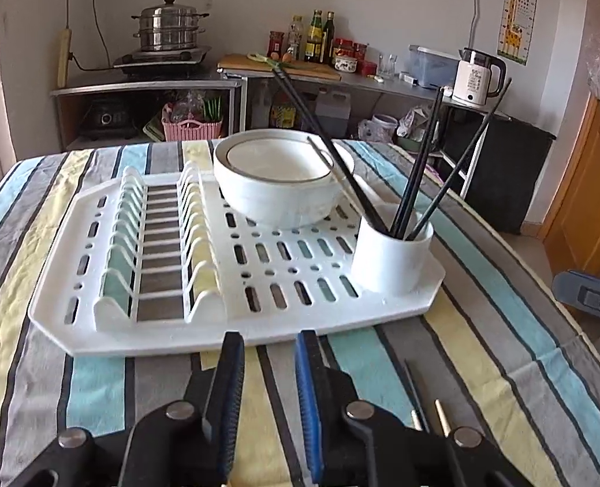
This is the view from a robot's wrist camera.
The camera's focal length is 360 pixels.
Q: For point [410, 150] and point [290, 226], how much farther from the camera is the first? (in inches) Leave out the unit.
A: 49.9
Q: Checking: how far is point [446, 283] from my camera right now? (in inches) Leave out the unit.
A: 14.4
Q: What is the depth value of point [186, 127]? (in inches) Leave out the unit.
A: 47.4
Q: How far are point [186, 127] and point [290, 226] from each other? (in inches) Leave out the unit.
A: 39.5
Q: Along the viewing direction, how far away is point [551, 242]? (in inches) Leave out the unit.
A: 70.1
